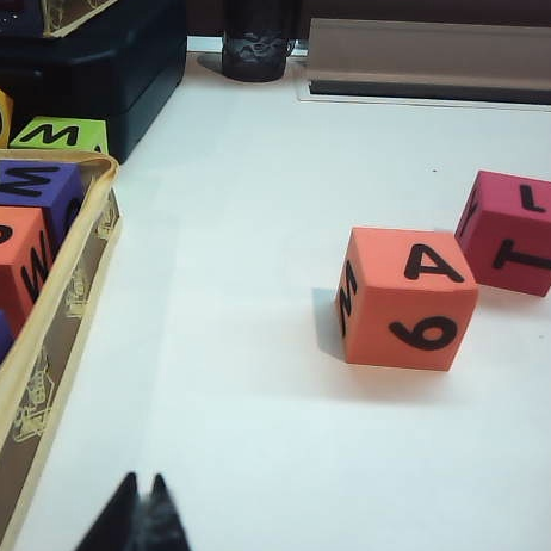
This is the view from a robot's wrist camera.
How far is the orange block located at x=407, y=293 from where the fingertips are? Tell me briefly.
roughly 18.7 centimetres
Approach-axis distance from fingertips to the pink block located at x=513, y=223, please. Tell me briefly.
Still 21.4 centimetres.
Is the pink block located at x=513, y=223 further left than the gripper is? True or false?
false
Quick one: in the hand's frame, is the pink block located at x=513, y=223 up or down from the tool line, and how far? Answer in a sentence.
You'd move 4.0 centimetres down.
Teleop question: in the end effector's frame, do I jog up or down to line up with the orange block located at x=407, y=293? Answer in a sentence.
It's down.
